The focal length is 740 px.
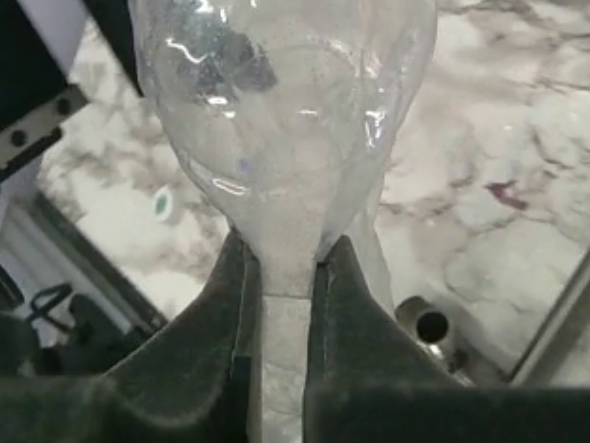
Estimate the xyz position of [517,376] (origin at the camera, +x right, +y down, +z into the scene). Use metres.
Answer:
(0.107, 0.074, 0.357)

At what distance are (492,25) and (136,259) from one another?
372 millimetres

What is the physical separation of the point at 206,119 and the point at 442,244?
1.078 feet

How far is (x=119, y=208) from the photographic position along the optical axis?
675mm

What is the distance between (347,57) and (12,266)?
0.77 meters

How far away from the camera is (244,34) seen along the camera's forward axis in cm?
10.6

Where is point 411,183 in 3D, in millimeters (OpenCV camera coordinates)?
(70, -23, 442)

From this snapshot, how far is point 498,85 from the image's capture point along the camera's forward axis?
15.91 inches

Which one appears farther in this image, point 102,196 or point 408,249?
point 102,196

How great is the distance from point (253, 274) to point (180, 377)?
0.129 feet

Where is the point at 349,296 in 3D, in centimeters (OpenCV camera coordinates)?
(0.8, 1.1, 10.8)

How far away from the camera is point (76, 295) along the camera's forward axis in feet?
2.28

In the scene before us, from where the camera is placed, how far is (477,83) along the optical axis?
0.41 metres

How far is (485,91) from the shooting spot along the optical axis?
0.41 m

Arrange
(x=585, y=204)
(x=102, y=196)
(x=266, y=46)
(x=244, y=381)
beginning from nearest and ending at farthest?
(x=244, y=381) → (x=266, y=46) → (x=585, y=204) → (x=102, y=196)

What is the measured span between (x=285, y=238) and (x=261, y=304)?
12 millimetres

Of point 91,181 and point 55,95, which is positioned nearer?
point 55,95

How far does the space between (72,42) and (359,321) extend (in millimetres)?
754

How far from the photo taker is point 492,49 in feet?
1.34

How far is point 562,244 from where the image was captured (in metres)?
0.37

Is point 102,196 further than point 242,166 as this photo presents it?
Yes

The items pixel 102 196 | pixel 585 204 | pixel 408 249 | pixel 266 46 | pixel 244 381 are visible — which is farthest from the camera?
pixel 102 196

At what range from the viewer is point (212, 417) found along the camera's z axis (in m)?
0.07
